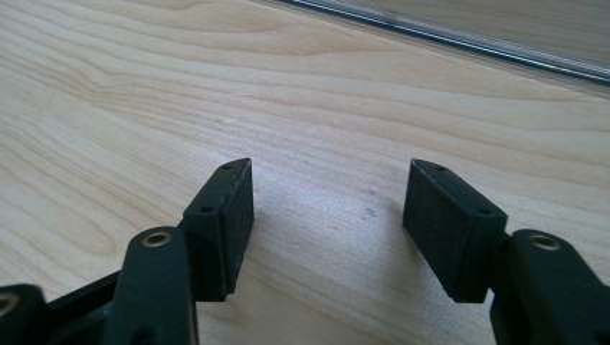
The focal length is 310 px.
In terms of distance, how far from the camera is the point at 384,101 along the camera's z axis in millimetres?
134

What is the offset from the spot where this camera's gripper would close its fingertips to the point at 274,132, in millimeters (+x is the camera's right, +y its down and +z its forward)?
(-21, -22, 14)

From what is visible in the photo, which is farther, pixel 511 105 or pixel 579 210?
pixel 511 105

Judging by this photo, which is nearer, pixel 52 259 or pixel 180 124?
pixel 52 259

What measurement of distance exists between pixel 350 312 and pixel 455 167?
6.6 centimetres

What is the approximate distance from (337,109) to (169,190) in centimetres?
7.4

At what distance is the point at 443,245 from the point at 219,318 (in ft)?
0.219

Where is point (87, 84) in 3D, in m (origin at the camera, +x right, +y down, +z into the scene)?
(-0.100, -0.040, 0.142)

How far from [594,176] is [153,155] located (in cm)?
16.7

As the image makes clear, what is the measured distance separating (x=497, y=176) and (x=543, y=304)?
0.253 feet

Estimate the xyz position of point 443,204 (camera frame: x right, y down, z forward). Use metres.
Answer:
(0.033, 0.008, 0.075)

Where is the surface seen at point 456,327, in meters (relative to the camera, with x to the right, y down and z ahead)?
(0.044, 0.045, 0.091)

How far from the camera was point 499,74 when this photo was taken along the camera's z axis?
14.1 centimetres

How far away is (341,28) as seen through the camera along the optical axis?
0.522ft

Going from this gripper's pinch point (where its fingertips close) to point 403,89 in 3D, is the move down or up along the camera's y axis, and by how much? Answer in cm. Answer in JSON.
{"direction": "up", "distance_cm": 4.3}

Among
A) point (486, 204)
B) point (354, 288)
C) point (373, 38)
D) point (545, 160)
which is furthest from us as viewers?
point (373, 38)

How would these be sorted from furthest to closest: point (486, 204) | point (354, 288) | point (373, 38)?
point (373, 38) > point (354, 288) > point (486, 204)

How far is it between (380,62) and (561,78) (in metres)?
0.081

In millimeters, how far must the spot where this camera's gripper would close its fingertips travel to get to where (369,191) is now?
14

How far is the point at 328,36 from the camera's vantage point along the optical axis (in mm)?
156

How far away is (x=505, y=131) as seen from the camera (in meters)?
0.125

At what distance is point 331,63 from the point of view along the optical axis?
146 millimetres

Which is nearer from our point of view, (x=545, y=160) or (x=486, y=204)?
(x=486, y=204)

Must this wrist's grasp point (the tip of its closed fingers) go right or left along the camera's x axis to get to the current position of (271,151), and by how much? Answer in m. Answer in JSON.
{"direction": "left", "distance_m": 0.022}

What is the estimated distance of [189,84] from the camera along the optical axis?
0.462 feet

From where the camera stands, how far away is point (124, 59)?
5.91 inches

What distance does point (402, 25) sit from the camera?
0.159 metres
